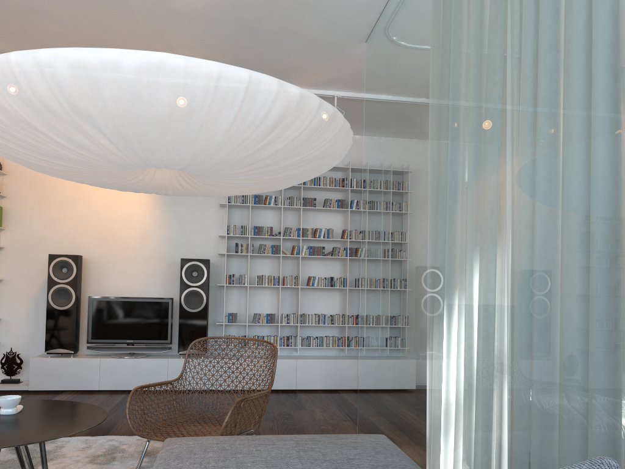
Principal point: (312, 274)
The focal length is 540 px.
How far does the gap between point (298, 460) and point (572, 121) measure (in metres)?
1.35

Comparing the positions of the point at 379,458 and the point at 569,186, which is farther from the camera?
the point at 379,458

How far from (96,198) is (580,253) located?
17.1 ft

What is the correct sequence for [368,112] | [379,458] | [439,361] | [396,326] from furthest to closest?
[368,112] → [396,326] → [439,361] → [379,458]

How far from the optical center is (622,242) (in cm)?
125

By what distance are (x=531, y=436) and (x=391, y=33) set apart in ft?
8.09

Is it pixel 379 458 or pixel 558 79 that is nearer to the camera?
pixel 558 79

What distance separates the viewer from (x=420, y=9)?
8.75 ft

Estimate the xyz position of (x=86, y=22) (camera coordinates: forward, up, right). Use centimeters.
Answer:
(361, 169, -151)

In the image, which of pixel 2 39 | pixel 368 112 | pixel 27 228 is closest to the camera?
pixel 368 112

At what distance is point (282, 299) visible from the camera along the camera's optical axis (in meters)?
5.88

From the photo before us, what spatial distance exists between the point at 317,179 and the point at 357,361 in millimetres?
1983

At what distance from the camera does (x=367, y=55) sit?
3.74 metres

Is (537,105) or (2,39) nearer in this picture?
(537,105)

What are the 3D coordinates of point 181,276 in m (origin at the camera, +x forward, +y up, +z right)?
(5.41, -0.01, -1.31)

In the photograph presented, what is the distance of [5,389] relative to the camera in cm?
512

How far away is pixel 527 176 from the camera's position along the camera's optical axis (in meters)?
1.66

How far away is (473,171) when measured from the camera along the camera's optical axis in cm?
203

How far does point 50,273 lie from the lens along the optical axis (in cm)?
523

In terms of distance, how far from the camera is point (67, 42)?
3.91m

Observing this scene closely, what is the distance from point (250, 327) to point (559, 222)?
4594mm

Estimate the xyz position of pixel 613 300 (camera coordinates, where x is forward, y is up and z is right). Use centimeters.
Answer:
(127, -6, 71)

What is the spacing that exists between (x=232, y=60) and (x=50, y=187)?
262 centimetres
